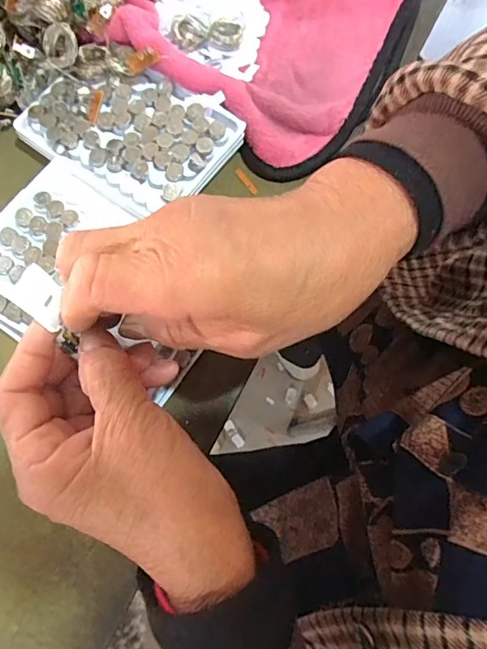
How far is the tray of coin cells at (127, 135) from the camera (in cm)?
32.1
